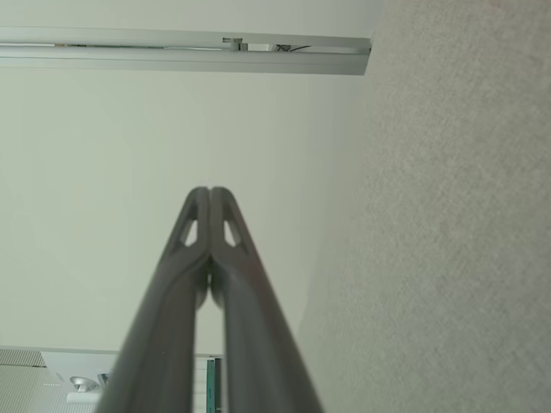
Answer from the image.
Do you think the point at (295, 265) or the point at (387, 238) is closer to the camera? point at (387, 238)
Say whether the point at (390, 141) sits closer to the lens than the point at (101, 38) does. Yes
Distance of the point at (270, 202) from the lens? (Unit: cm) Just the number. 86.0
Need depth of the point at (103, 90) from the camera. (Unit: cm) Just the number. 64.4
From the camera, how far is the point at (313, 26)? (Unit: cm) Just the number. 63.1
